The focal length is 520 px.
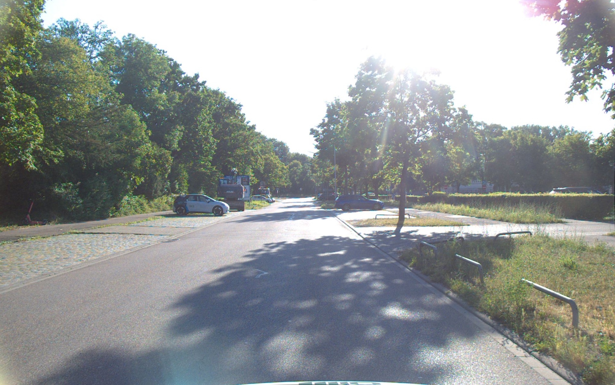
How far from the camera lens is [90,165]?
3162 cm

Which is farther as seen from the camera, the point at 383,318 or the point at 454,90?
the point at 454,90

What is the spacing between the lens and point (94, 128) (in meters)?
28.7

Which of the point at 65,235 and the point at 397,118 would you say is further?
the point at 397,118

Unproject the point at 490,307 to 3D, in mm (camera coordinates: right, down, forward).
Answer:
(2269, 1431, 6591)

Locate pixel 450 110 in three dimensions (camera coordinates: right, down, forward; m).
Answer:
(7.02, -3.85, 26.36)

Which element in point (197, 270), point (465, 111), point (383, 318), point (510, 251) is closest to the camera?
point (383, 318)

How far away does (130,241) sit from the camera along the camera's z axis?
18.6m

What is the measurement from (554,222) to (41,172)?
79.8 ft

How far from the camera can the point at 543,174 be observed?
2546 inches

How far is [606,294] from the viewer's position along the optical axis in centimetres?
751

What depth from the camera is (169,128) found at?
52.0m

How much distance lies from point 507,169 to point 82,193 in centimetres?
6282

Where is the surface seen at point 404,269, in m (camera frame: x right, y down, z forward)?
(1.91, 1.59, 10.73)

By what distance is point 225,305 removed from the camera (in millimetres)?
7068

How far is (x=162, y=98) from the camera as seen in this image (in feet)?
159

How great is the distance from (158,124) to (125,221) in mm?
24067

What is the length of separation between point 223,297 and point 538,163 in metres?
66.6

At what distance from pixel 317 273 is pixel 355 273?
2.51 ft

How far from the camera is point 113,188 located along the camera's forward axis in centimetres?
3312

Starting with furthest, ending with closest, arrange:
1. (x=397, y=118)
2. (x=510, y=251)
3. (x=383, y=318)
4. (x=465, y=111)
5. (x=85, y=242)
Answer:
(x=397, y=118) > (x=465, y=111) > (x=85, y=242) > (x=510, y=251) > (x=383, y=318)

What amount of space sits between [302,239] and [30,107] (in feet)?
42.4

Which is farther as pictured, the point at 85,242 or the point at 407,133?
the point at 407,133
